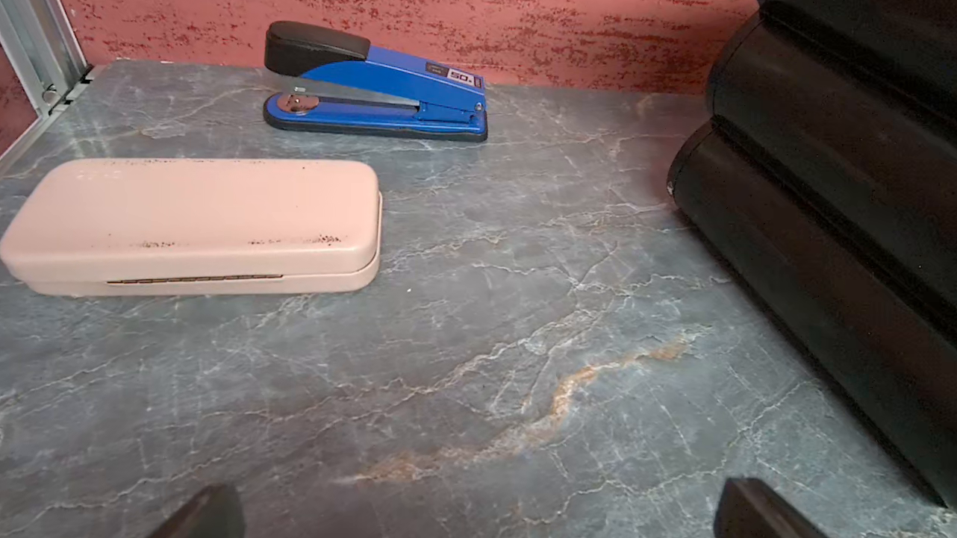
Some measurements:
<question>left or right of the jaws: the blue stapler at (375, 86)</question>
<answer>left</answer>
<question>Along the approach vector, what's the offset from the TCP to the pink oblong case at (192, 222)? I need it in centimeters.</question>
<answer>15 centimeters</answer>
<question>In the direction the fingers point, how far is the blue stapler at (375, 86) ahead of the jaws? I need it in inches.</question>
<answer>11 inches</answer>
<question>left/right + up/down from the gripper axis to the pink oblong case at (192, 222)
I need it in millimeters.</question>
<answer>137 millimeters left and 21 millimeters down</answer>
